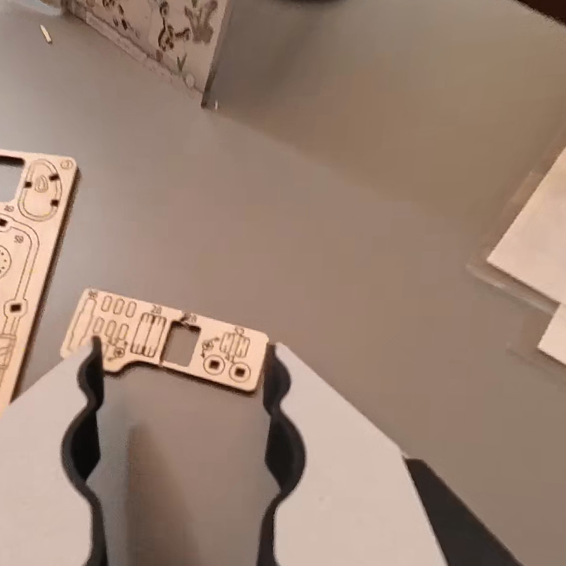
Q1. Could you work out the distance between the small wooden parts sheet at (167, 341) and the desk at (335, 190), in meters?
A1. 0.092 m

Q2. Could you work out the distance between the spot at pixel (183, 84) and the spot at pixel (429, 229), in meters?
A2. 0.118 m

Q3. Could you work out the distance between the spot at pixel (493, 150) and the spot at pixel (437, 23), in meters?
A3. 0.074 m

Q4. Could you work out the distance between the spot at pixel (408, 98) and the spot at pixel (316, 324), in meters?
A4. 0.116 m

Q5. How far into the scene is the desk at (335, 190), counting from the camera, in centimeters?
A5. 22.0 cm

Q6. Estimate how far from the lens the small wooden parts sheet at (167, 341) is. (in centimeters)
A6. 17.4 cm

